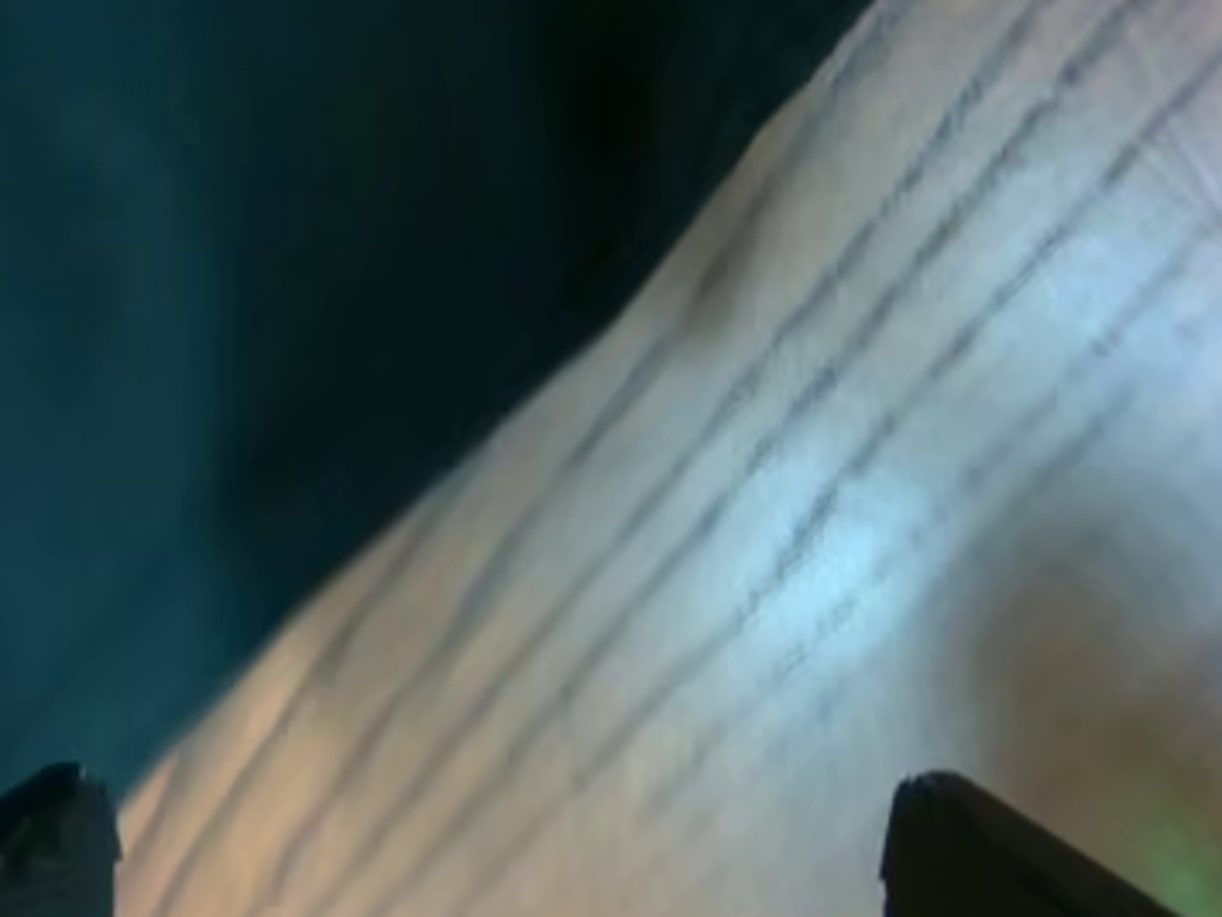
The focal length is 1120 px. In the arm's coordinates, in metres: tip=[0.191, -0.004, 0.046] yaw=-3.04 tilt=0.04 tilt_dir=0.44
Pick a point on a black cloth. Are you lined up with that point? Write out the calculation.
Black cloth: at (53, 166)
Spot straight below the gripper: (517, 507)
Offset right in the image: about -0.055 m
Offset up in the image: about 0.043 m
Image right, in the arm's axes = (cos(yaw), sin(yaw)) = (cos(-3.04), sin(-3.04)) = (-0.995, -0.101)
Image up, in the arm's axes = (-sin(yaw), cos(yaw)) = (0.101, -0.995)
Move = offset right * image right + offset up * image up = -0.055 * (-0.995, -0.101) + 0.043 * (0.101, -0.995) = (0.059, -0.037) m
New position = tip + move = (0.191, -0.004) + (0.059, -0.037) = (0.250, -0.041) m
Distance to move = sqrt(0.059^2 + (-0.037)^2) = 0.070 m
Lined up (within 0.02 m)? 0.070 >= 0.02, so no
